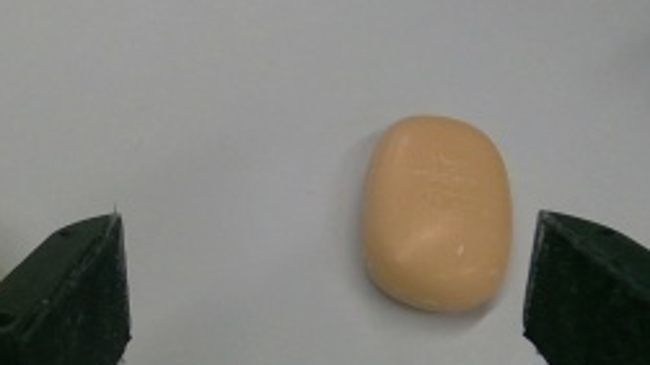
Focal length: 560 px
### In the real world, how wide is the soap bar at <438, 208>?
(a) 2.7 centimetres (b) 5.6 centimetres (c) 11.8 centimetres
b

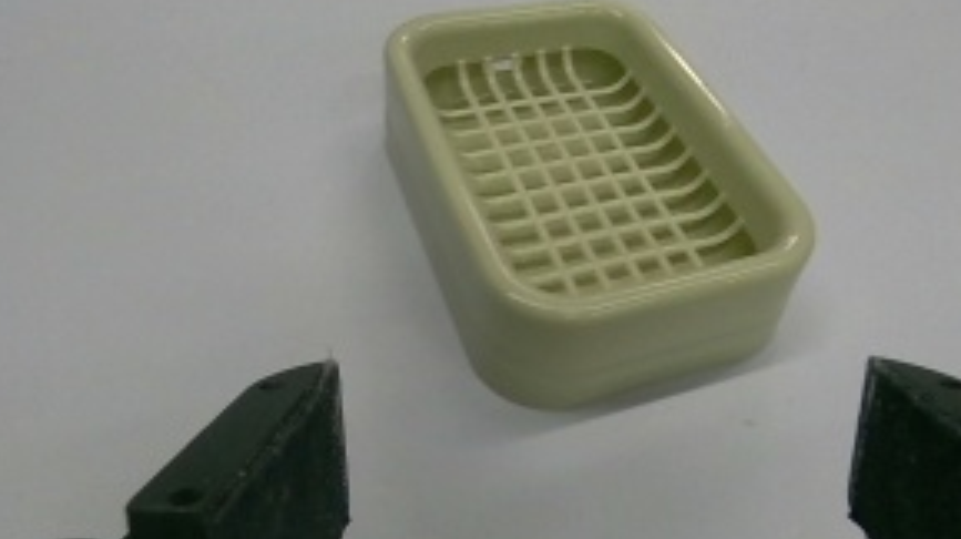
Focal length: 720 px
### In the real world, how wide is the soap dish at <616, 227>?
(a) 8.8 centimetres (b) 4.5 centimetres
a

